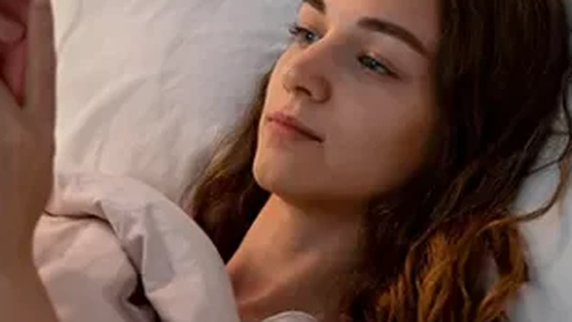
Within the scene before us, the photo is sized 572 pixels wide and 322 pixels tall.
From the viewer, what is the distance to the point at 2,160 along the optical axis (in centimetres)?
83

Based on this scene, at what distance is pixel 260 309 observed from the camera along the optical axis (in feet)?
3.57

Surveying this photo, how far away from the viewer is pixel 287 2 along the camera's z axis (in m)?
1.24

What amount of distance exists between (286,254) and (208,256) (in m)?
0.11

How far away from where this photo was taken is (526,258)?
100 centimetres

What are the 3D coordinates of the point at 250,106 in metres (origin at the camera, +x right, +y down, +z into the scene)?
(-0.03, -0.05, 1.22)

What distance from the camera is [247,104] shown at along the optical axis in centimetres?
123

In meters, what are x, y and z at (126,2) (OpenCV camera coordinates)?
(-0.15, -0.15, 1.33)

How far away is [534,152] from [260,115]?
26cm

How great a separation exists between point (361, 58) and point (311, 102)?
0.05 meters

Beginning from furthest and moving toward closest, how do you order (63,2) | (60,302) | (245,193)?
(63,2) > (245,193) > (60,302)

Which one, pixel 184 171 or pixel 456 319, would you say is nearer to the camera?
pixel 456 319

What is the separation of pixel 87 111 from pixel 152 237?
0.95 feet

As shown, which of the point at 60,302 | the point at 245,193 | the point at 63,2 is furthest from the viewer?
the point at 63,2

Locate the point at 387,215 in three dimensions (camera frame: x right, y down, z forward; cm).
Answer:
(8, 4, 109)

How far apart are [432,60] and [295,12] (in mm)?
212

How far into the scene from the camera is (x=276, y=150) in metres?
1.06

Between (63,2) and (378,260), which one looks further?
(63,2)

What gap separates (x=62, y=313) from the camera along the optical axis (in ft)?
3.14

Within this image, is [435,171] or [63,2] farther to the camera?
[63,2]

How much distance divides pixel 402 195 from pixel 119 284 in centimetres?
23

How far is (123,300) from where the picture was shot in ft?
3.28

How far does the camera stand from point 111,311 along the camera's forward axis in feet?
3.21
